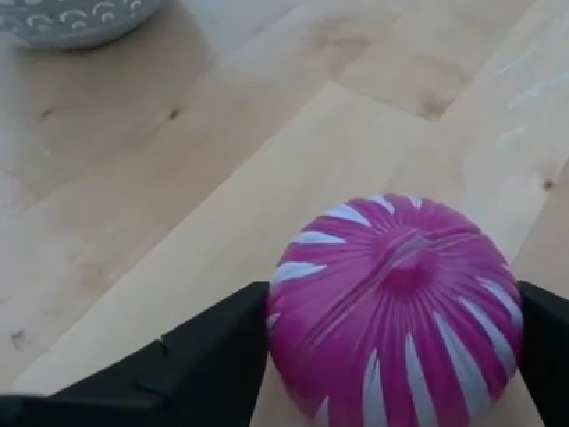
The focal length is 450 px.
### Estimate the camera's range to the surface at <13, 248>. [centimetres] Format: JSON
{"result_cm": 15.1}

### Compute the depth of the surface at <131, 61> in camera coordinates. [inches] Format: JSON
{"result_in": 8.0}

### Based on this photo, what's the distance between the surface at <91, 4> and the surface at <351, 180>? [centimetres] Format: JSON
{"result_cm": 11.9}

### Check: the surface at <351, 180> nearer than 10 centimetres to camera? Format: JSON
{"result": false}

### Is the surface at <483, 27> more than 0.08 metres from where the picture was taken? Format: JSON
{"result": true}

